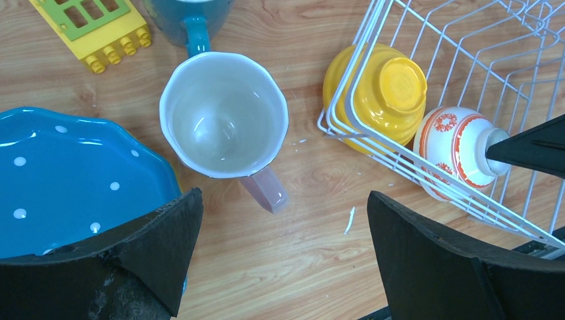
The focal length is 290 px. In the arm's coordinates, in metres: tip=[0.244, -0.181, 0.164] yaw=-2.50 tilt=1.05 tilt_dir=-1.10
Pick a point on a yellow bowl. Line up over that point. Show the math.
Yellow bowl: pixel (389, 97)
Where the gripper would land: (258, 197)
Offset right in the image ≈ 0.125 m
Offset up in the image ≈ 0.097 m
Image right, in the arm's axes = (cos(yaw), sin(yaw)) = (cos(-2.50), sin(-2.50)) = (-0.801, -0.598)
Image up, in the arm's axes = (-sin(yaw), cos(yaw)) = (0.598, -0.801)
Move = offset right × image right + offset up × image up = 0.125 × (-0.801, -0.598) + 0.097 × (0.598, -0.801) = (-0.042, -0.152) m
New position = tip + move = (0.244, -0.181) + (-0.042, -0.152) = (0.202, -0.333) m
Distance to move = √((-0.042)² + (-0.152)²) = 0.158 m
Lined up before the move (within 0.02 m)? 0.158 ≥ 0.02, so no
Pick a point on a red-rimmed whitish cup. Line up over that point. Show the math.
Red-rimmed whitish cup: pixel (458, 133)
Where the gripper would land: (258, 197)
Offset right in the image ≈ 0.213 m
Offset up in the image ≈ 0.070 m
Image right, in the arm's axes = (cos(yaw), sin(yaw)) = (cos(-2.50), sin(-2.50)) = (-0.801, -0.598)
Image up, in the arm's axes = (-sin(yaw), cos(yaw)) = (0.598, -0.801)
Move = offset right × image right + offset up × image up = 0.213 × (-0.801, -0.598) + 0.070 × (0.598, -0.801) = (-0.129, -0.183) m
New position = tip + move = (0.244, -0.181) + (-0.129, -0.183) = (0.115, -0.364) m
Distance to move = √((-0.129)² + (-0.183)²) = 0.224 m
Lined up before the move (within 0.02 m)? 0.224 ≥ 0.02, so no
